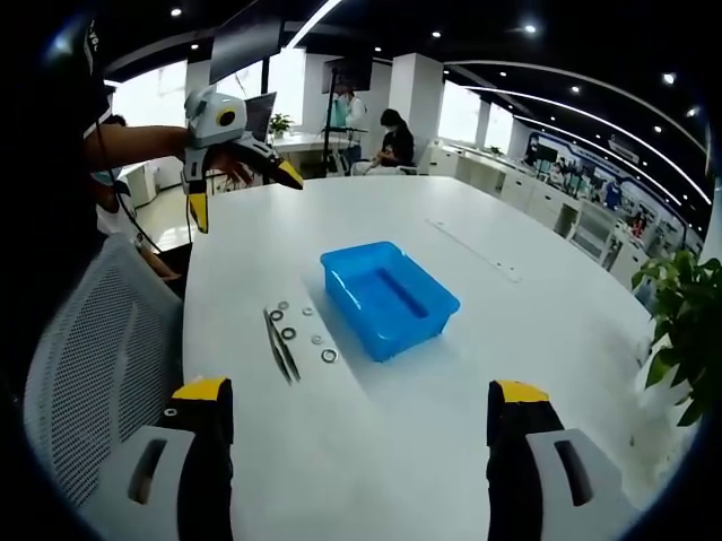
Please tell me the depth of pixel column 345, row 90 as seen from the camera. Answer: Depth: 1.578 meters.
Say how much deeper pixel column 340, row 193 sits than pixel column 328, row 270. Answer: 0.408 meters.
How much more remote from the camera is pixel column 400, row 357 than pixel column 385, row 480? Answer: Roughly 0.119 meters.
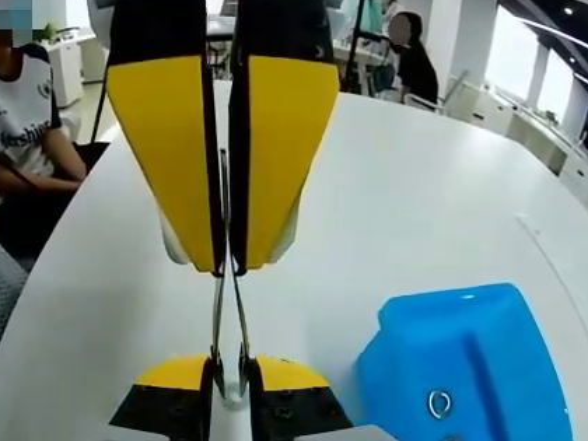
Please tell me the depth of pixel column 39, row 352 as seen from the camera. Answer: Depth: 0.113 meters.
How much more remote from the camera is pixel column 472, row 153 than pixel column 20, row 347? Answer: Roughly 0.419 meters.
